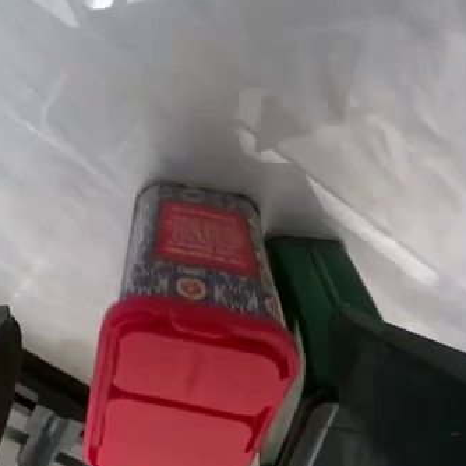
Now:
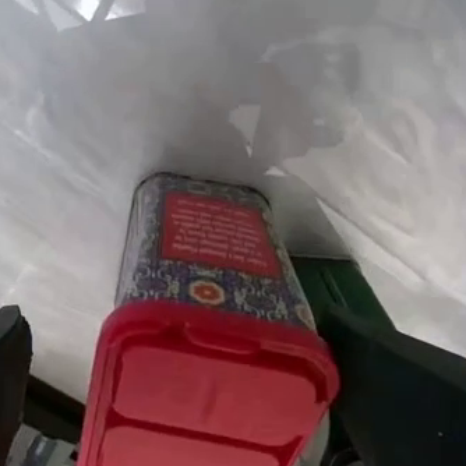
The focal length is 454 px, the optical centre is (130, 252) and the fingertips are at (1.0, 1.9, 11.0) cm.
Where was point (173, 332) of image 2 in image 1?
[161, 321]
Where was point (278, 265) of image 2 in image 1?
[255, 265]
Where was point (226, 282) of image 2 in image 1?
[208, 280]
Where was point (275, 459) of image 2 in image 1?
[249, 427]
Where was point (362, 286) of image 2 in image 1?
[348, 268]
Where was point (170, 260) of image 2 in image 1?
[162, 261]
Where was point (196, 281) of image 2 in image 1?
[182, 278]
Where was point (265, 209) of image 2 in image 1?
[252, 214]
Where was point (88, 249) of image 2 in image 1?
[97, 246]
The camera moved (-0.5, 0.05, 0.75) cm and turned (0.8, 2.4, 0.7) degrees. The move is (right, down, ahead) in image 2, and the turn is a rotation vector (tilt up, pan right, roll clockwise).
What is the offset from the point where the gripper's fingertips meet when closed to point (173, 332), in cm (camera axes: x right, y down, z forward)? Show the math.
In image 1: (161, 321)
Lens distortion: small
Corrected for the turn = (161, 321) rotated by (-0.8, -2.4, -0.7) degrees = (143, 327)
Disparity in x = 143 - 173 = -30 px
Pixels from centre = 143 - 130 = 13 px
Depth = (focal length * move right - pixels from centre * move ahead) / disparity = (454 * (-0.5) - 13 * 0.75) / (-30) = (-227 - 9.75) / (-30) = -236.75 / (-30) = 7.9 cm
Right of the camera = (x - centre x) * depth / focal length = (173 - 130) * 7.9 / 454 = 0.7 cm
Down from the camera = (y - centre y) * depth / focal length = (332 - 252) * 7.9 / 454 = 1.4 cm
Offset = (right, down, depth) - fingertips = (0.7, 1.4, 7.9) - (1.0, 1.9, 11.0) = (-0.3, -0.5, -3.1) cm
If I closed now, would that point be between the fingertips? maybe
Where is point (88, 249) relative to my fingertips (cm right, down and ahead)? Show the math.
In image 1: (97, 246)
Lens distortion: small, but there's too little parallax to triangulate reliably
Depth: about 17.0 cm
Right of the camera = (x - centre x) * depth / focal length = (88 - 130) * 17.0 / 454 = -1.6 cm
Down from the camera = (y - centre y) * depth / focal length = (249 - 252) * 17.0 / 454 = -0.1 cm
Offset = (right, down, depth) - fingertips = (-1.6, -0.1, 17.0) - (1.0, 1.9, 11.0) = (-2.6, -2.0, 6.0) cm
If I closed now, would that point be between the fingertips? no
